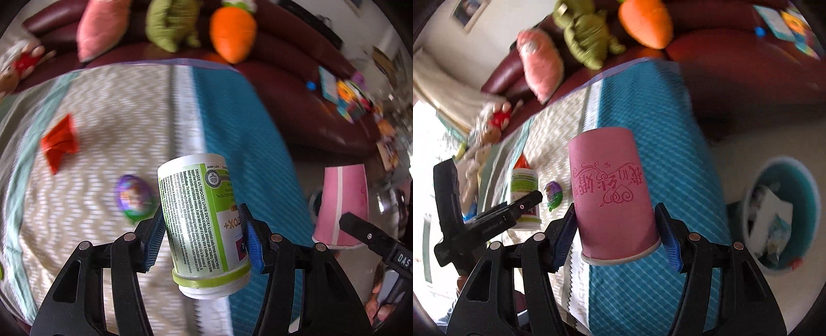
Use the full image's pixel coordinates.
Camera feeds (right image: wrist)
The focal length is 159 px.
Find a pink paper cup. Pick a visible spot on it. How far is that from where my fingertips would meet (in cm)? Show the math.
Where the fingertips would meet: at (618, 210), depth ≈ 12.9 cm
Pink paper cup: at (612, 196), depth ≈ 9.2 cm
Forward = object depth − fingertip depth = 9.2 − 12.9 = -3.7 cm
Right of the fingertips ≈ -0.4 cm
Down from the fingertips ≈ -1.9 cm
Straight-line distance = √(forward² + right² + down²) = √((-3.7)² + (-0.4)² + (-1.9)²) = 4.2 cm
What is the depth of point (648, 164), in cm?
26.1
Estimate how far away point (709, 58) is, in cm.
39.8
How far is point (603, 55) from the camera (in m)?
0.640
